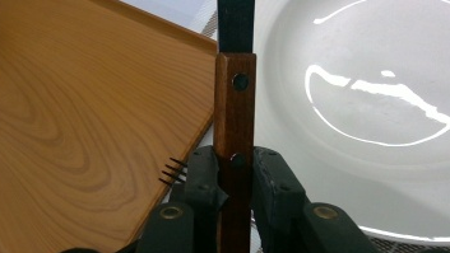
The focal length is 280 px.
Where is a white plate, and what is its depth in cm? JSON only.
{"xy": [369, 73], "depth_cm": 17.9}
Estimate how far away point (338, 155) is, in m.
0.165
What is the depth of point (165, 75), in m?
0.237
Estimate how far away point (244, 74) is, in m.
0.090
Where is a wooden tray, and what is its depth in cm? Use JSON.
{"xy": [78, 79], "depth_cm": 27.1}
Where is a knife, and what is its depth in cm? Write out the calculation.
Pixel: (235, 57)
Edges: (214, 149), (252, 151)
Apparent span = √((252 - 214)² + (151 - 149)²) = 38 px
True span ≈ 1.3 cm
Distance from the camera = focal length × true span / apparent span = 280 × 1.3 / 38 = 9.6 cm
